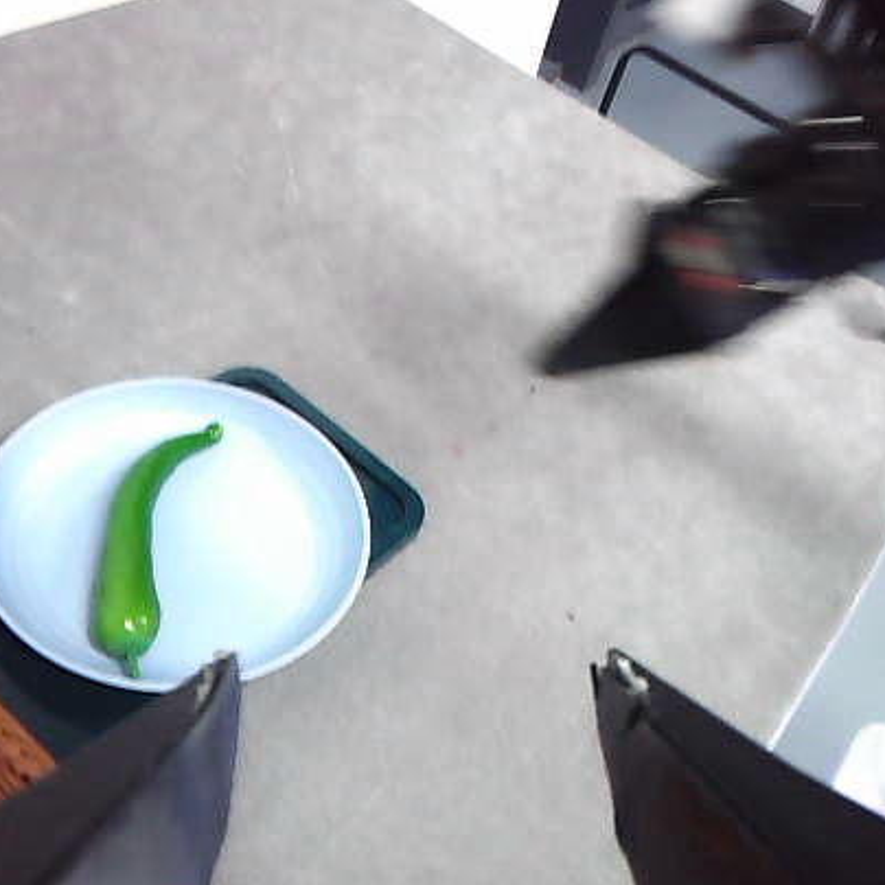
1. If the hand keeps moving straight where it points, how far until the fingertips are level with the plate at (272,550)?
39.6 centimetres in the pointing direction.
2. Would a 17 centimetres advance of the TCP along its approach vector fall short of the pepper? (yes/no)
Yes.
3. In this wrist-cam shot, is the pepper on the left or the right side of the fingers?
Left, that's it.
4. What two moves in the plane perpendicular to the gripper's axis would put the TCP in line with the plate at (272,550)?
Shift 8.4 centimetres to the left and 15.8 centimetres down.
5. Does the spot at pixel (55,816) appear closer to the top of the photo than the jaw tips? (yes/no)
No.
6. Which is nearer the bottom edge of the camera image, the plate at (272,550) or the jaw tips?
The jaw tips are closer to the bottom edge than the plate at (272,550).
